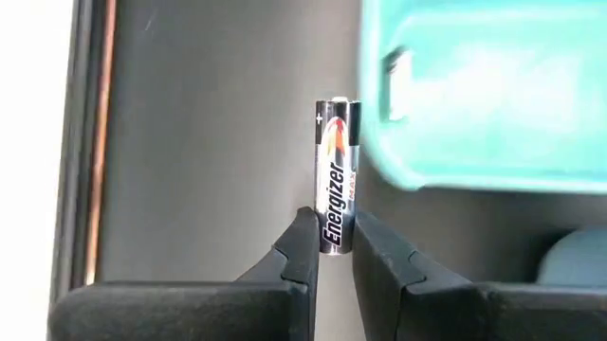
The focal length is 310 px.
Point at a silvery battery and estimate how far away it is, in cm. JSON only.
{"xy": [338, 112], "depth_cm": 9.6}
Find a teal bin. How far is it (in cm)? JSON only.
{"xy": [484, 70], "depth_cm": 22.5}
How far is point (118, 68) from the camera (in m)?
0.272
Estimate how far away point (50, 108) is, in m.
0.259
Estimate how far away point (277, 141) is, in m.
0.250
